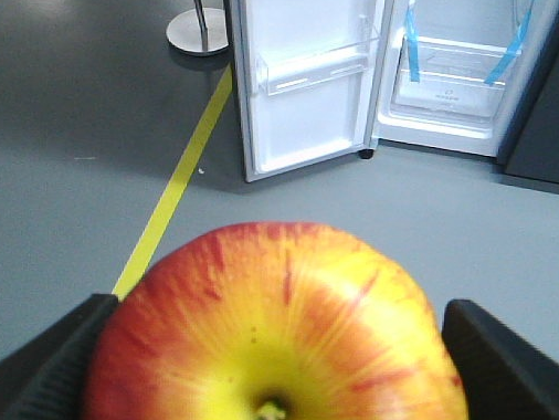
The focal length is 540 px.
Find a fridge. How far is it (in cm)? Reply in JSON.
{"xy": [364, 49], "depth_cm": 127.6}
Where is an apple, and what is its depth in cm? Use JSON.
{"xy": [275, 355], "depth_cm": 9.2}
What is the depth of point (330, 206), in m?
1.519
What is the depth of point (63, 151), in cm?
167.8
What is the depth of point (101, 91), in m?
1.856
